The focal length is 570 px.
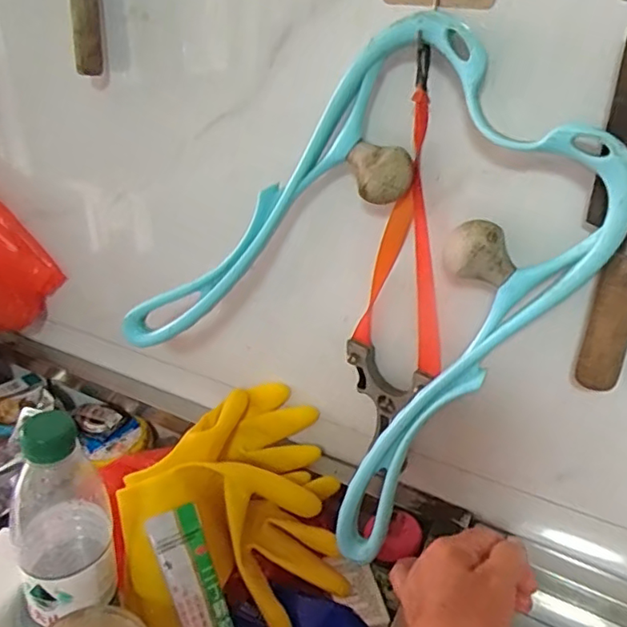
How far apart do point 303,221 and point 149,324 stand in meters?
0.157

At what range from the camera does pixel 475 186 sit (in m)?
0.373

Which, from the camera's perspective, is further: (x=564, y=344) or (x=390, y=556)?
(x=390, y=556)

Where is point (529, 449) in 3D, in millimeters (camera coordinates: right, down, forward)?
(160, 101, 434)

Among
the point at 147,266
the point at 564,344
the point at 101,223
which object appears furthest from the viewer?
the point at 147,266

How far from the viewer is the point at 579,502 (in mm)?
431

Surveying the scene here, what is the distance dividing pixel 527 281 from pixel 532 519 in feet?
0.736

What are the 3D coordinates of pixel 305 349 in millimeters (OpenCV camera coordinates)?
(-8, 33, 527)

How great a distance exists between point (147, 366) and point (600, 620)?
0.525 m

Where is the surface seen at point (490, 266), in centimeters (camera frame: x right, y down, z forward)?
(10.7, -2.9, 34.9)

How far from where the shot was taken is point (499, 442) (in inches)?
17.40

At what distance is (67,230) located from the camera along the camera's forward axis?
82.8 cm

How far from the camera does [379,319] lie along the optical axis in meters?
0.448

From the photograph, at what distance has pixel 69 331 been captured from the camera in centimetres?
67.0

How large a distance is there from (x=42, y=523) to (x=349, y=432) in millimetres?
271

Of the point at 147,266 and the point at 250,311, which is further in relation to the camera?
the point at 147,266

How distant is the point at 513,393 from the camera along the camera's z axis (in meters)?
0.422

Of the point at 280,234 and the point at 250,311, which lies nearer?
the point at 280,234

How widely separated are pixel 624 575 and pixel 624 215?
0.300 metres

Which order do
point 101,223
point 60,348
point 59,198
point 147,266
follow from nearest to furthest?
point 60,348 → point 59,198 → point 101,223 → point 147,266

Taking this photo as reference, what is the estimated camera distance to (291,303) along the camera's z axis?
0.505m

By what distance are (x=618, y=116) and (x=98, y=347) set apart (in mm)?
588

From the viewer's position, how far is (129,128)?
2.551 ft
